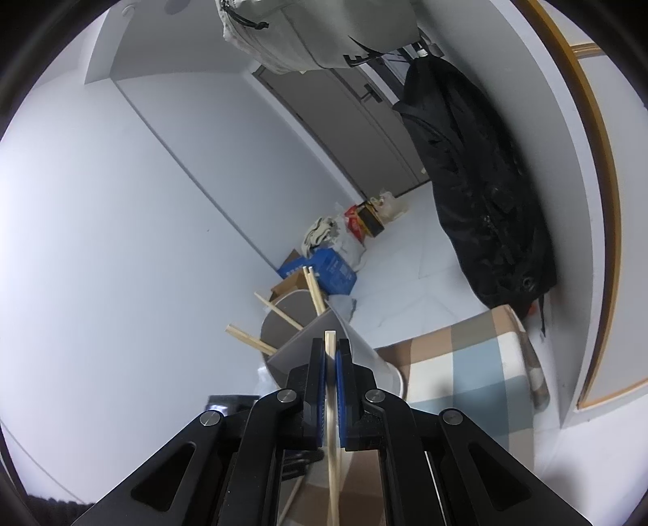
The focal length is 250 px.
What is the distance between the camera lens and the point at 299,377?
0.307 feet

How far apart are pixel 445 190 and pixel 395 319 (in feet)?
2.82

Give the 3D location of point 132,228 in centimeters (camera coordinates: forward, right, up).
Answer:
(90.6, -95.0, 25.3)

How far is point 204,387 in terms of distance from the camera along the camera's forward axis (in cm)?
96.4

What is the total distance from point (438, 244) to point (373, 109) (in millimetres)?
1499

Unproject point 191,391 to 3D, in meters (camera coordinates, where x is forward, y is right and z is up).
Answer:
(0.911, -0.618, -0.495)

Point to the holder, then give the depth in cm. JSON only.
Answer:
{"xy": [292, 320], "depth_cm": 30.7}

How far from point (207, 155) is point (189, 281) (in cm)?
88.9

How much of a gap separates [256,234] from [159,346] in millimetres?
883

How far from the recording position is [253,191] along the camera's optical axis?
61.63 inches

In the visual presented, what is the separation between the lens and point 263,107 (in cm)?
194.0

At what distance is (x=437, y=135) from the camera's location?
9.14 inches

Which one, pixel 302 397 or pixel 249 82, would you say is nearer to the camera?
pixel 302 397

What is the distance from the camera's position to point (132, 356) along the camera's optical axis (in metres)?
0.77

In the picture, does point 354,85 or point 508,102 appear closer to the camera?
point 508,102

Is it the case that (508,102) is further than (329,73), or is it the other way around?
(329,73)

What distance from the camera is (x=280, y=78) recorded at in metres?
1.86

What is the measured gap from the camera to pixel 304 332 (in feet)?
0.93
